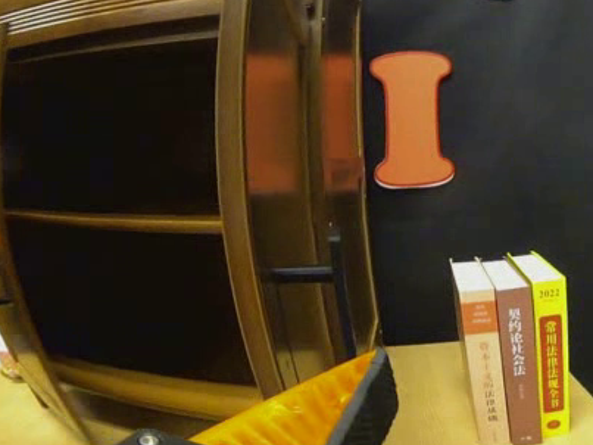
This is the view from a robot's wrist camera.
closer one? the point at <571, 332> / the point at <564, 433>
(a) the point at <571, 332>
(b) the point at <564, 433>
b
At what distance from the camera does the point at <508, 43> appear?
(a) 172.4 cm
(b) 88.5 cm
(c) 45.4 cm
b
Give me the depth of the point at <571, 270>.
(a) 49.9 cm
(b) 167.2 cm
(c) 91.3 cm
c
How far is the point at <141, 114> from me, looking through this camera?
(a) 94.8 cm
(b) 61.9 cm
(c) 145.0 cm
a
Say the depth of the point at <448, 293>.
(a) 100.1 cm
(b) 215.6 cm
a
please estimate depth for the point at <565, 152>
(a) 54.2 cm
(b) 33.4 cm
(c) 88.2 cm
c
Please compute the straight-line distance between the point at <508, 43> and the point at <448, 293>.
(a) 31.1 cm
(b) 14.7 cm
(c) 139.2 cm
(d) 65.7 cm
d
